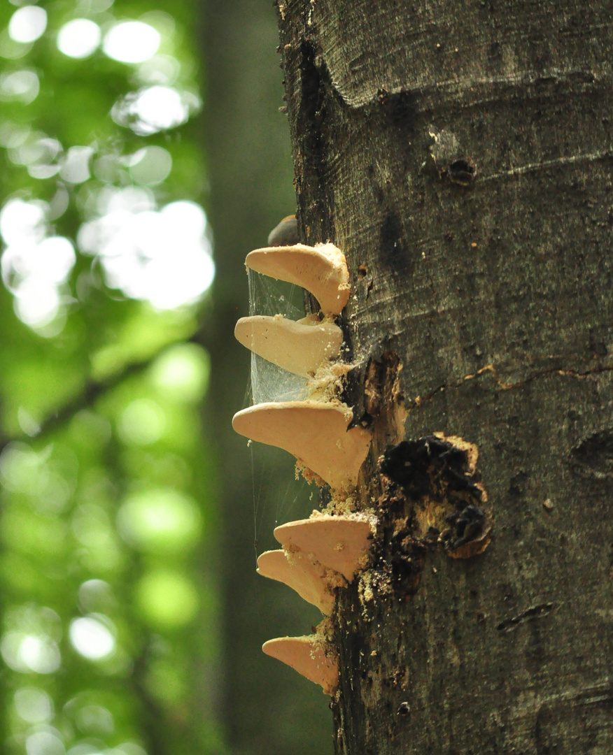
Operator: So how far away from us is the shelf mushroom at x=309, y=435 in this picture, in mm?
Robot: That's 549mm.
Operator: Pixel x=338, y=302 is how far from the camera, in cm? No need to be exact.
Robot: Its depth is about 56cm.
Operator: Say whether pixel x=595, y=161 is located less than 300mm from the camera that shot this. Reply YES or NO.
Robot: NO
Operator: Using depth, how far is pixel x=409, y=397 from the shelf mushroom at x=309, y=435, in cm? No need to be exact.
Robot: That's roughly 6cm.
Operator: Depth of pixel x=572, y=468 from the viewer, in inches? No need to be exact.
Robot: Estimated at 19in.
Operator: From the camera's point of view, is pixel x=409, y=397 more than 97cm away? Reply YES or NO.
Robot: NO
